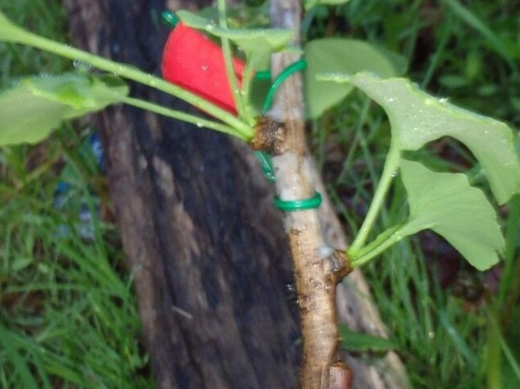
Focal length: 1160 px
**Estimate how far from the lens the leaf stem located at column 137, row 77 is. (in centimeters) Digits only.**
22.1

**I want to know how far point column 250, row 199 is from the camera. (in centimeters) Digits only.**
32.0

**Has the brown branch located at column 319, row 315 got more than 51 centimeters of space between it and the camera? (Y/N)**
N

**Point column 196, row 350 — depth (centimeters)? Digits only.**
31.4

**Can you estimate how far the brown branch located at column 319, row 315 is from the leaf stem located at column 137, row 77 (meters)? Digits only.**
0.060

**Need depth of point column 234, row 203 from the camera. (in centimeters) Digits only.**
32.2

